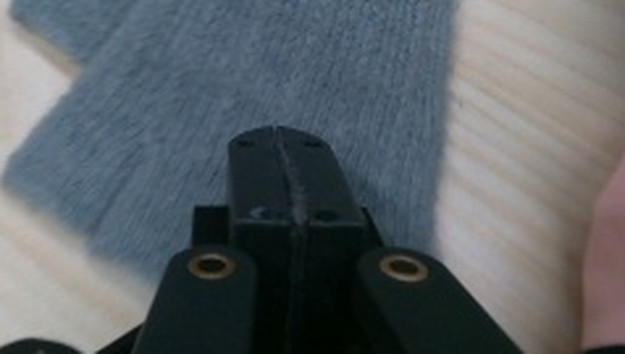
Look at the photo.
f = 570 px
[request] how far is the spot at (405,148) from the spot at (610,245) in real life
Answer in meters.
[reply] I'd say 0.045 meters.
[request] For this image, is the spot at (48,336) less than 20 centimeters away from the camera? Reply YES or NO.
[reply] YES.
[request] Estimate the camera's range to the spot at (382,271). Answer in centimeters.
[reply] Close to 7.2 centimeters.
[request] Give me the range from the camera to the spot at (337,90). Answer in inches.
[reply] I'd estimate 5.7 inches.
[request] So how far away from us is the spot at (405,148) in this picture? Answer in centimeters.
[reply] I'd estimate 14.3 centimeters.
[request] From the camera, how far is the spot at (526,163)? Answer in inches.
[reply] Looks like 5.8 inches.
